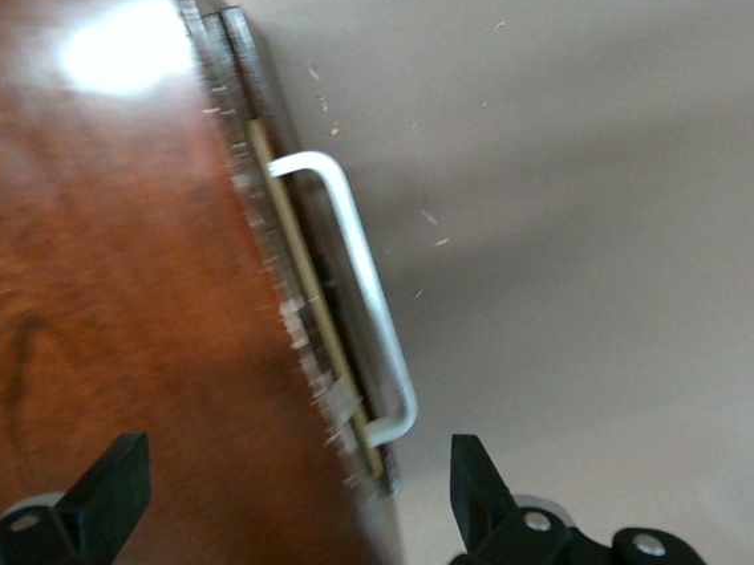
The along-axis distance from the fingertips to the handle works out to 121 millimetres.
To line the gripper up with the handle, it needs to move 40 millimetres right.
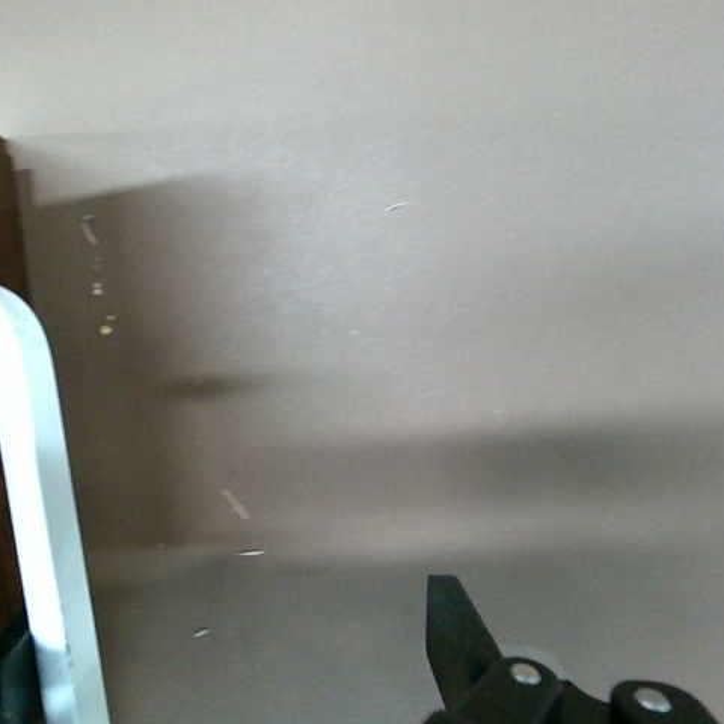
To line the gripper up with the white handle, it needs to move 47 millimetres left.
